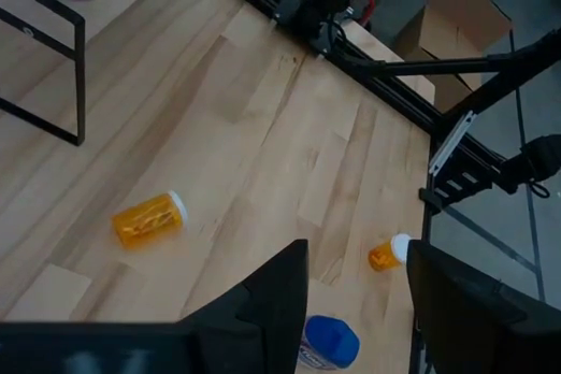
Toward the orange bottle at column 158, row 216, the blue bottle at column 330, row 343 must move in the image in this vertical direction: up.
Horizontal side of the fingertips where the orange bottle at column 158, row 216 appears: left
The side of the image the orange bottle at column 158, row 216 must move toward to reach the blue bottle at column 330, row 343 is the right.
